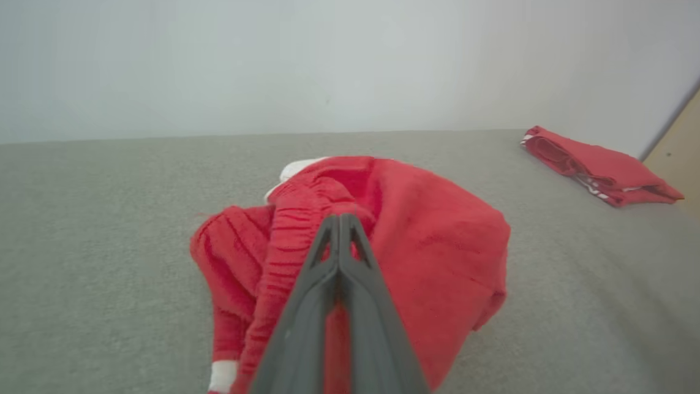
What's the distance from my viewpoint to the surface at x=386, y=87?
61.6 centimeters
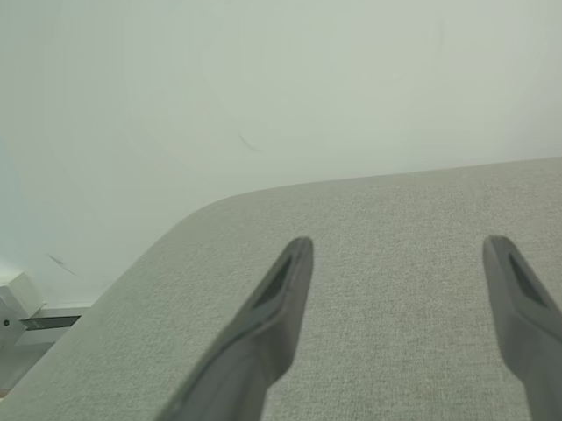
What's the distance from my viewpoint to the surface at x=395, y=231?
36.0 centimeters
